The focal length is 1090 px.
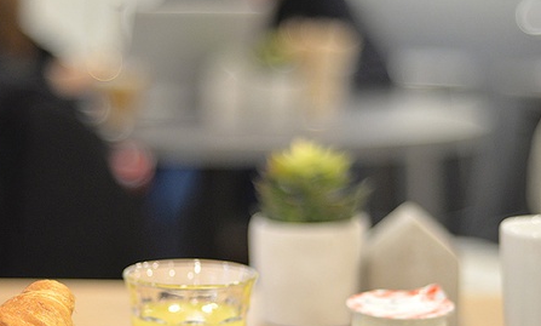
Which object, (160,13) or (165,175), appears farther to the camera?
(165,175)

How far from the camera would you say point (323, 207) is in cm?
115

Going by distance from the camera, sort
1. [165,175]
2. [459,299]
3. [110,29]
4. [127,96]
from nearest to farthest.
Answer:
[459,299] < [127,96] < [165,175] < [110,29]

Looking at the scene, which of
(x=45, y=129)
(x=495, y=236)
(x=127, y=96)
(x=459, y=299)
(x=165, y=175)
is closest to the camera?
(x=459, y=299)

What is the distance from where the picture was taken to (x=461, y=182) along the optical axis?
4923 mm

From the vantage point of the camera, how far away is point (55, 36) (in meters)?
6.02

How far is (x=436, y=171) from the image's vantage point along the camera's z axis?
4.70 m

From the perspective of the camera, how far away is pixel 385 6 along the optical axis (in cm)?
522

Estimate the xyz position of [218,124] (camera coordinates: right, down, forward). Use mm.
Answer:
(-127, -94, 2661)

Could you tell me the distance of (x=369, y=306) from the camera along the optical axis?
94 centimetres

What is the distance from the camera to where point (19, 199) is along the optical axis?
6.10 ft

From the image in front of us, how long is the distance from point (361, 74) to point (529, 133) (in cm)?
66

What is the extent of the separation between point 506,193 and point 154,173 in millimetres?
1652

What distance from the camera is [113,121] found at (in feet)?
8.41

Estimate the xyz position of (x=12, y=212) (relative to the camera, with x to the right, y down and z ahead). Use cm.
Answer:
(-45, 9, 188)

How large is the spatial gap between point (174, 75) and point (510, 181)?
1850 millimetres

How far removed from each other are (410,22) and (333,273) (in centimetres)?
416

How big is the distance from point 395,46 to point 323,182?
164 inches

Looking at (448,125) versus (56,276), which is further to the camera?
(448,125)

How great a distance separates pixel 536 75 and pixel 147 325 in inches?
165

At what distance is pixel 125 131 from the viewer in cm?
247

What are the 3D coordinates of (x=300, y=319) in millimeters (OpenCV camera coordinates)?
(32, 164, 1143)

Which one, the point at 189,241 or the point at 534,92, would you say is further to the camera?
the point at 534,92
